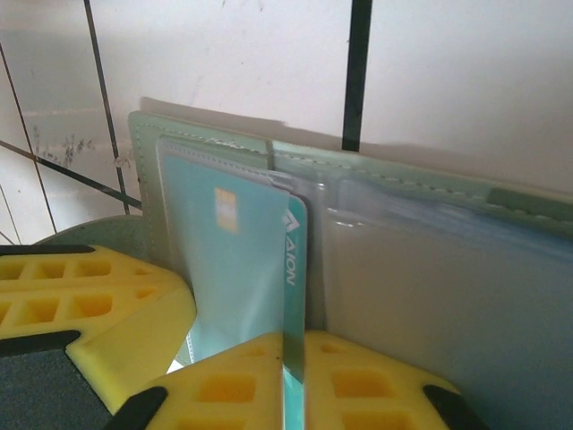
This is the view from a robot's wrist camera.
Seen from the camera, of the spot at [281, 281] and the spot at [29, 59] the further one is the spot at [29, 59].
The spot at [281, 281] and the spot at [201, 164] sit about 1.5 inches from each other.
The range from the camera to the spot at [201, 164] is 3.8 inches.
Measured from the camera, the farther of the spot at [296, 101] and the spot at [192, 202] is the spot at [192, 202].
The segment joining the spot at [211, 174] and the spot at [148, 88] has a length of 1.5 inches.
The camera's distance to the spot at [211, 174] comes out to 3.7 inches.
Seen from the camera, the spot at [148, 88] lies at a depth of 4.2 inches.
Measured point to point, the spot at [29, 59] and the spot at [192, 202] are 4.8 inches apart.
